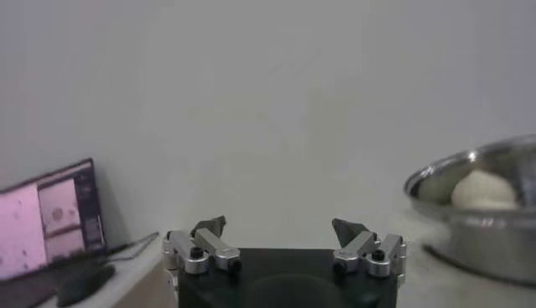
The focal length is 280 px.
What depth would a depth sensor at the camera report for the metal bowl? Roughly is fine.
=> 0.25 meters
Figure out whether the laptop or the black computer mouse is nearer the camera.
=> The black computer mouse
